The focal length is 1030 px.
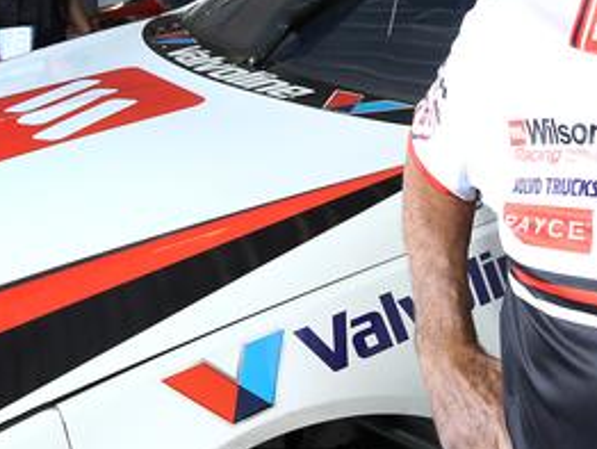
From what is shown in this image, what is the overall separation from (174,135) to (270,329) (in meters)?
0.52

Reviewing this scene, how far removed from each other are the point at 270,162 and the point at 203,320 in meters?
0.35

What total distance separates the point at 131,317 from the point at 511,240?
1.79 ft

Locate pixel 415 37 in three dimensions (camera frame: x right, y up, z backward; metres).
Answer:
(0.23, 0.37, -1.99)

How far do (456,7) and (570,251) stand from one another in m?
1.18

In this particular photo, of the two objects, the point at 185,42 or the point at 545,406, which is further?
the point at 185,42

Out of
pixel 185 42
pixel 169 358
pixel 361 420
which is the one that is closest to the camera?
pixel 169 358

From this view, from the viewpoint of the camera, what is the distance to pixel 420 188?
1.21 metres

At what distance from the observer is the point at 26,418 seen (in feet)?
4.07

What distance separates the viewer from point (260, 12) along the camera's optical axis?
239cm

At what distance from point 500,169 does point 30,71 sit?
1612mm

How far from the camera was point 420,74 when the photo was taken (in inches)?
73.7

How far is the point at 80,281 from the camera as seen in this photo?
137 cm

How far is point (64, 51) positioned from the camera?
8.39 ft

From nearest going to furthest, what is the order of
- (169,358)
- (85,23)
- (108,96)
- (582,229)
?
(582,229)
(169,358)
(108,96)
(85,23)

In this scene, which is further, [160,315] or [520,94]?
[160,315]

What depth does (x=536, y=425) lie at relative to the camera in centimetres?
98

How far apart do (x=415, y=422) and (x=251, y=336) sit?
38 cm

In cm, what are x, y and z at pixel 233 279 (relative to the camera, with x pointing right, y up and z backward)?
(-8, -7, -137)

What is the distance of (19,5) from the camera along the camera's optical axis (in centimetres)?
540

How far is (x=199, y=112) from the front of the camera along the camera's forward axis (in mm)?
1862

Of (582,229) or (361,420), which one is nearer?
(582,229)

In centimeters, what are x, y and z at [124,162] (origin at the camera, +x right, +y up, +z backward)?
(-27, 10, -167)
